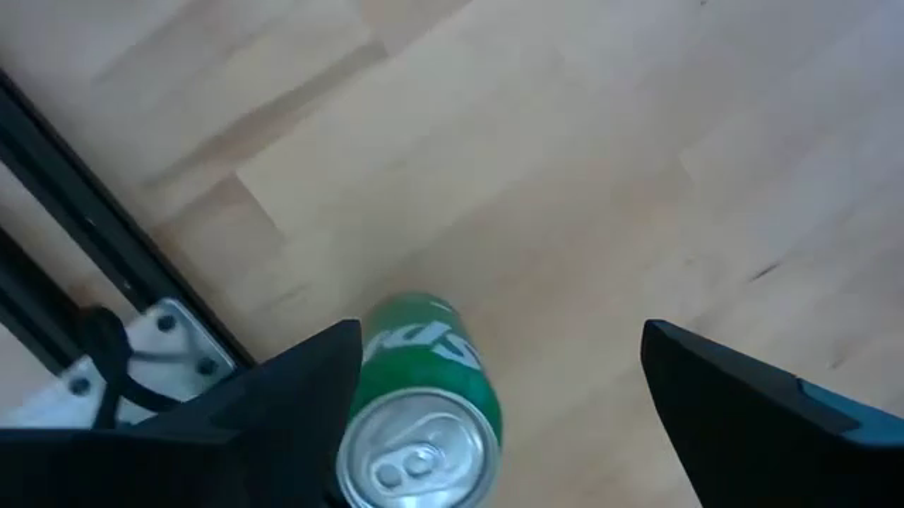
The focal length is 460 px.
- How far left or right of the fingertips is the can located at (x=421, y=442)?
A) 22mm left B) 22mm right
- A)
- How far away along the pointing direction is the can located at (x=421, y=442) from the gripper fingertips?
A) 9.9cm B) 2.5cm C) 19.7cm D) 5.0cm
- B)
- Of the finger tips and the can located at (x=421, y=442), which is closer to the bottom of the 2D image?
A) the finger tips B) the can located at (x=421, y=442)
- B)
